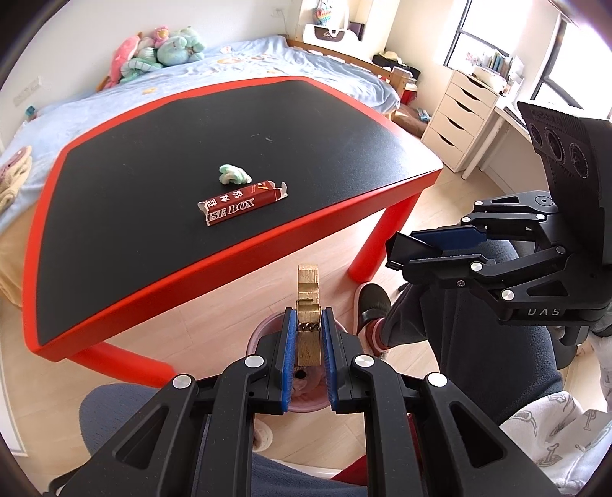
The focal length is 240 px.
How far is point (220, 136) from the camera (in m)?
0.310
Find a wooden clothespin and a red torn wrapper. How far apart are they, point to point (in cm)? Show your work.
Wooden clothespin: pixel (306, 306), depth ≈ 12.5 cm
Red torn wrapper: pixel (222, 207), depth ≈ 21.7 cm
Gap in the image plane ≈ 11.3 cm
Depth gap = 21.7 - 12.5 = 9.2 cm
Total distance = √(gap in the image plane² + depth gap²) = √(11.3² + 9.2²) = 14.6 cm
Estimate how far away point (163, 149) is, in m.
0.279
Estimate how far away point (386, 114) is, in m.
0.856
